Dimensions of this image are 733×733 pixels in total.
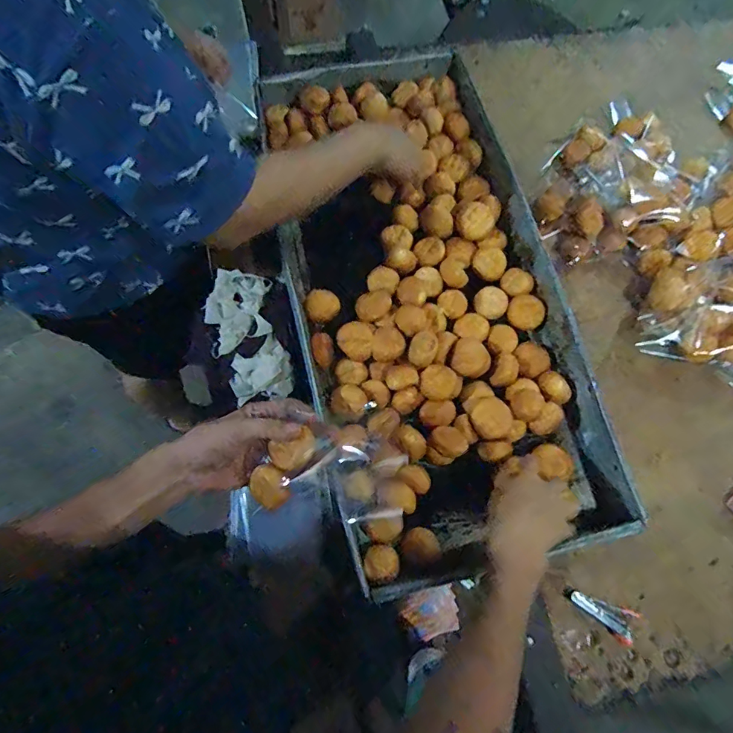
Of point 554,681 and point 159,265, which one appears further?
point 159,265

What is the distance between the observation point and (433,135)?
81.5 cm

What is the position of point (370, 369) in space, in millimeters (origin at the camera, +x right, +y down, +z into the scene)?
(6, 4, 677)

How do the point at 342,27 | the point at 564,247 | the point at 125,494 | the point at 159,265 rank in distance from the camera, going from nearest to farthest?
the point at 125,494 → the point at 159,265 → the point at 564,247 → the point at 342,27

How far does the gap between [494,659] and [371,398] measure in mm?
344

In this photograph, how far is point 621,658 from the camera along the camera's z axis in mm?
632

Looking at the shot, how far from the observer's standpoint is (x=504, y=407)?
2.119 feet

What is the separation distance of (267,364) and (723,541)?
710mm

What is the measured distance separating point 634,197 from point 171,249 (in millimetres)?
787

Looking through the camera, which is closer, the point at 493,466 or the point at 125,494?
the point at 125,494

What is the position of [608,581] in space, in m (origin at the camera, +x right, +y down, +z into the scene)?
(0.337, 0.300, 0.657)

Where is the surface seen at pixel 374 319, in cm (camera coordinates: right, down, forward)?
(1.2, -6.9, 69.2)

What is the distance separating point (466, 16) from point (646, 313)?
50.06 inches

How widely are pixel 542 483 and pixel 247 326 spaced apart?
1.434 ft

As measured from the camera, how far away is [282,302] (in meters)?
0.687

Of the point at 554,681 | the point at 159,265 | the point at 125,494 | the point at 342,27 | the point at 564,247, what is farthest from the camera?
the point at 342,27

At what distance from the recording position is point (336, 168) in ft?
2.108

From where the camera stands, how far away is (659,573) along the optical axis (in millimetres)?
667

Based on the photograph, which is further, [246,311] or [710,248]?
[710,248]

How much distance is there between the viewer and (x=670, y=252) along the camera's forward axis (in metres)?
0.799

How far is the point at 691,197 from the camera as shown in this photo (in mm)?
820

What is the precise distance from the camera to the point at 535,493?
1.724 ft

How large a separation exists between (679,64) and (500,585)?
119.8cm
